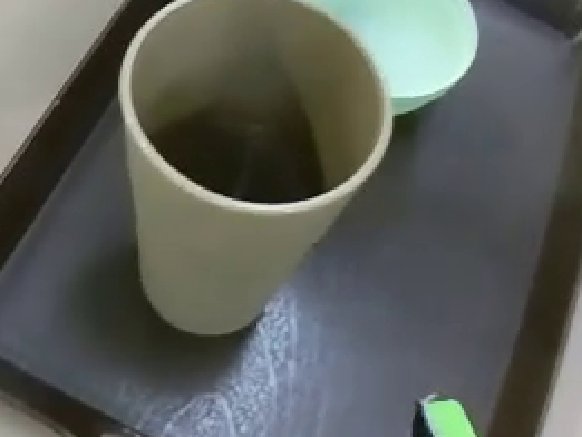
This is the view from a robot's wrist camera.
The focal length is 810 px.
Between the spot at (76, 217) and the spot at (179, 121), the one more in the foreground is the spot at (179, 121).
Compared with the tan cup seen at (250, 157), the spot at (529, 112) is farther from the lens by 13.4 cm.
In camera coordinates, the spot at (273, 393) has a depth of 37.8 cm.
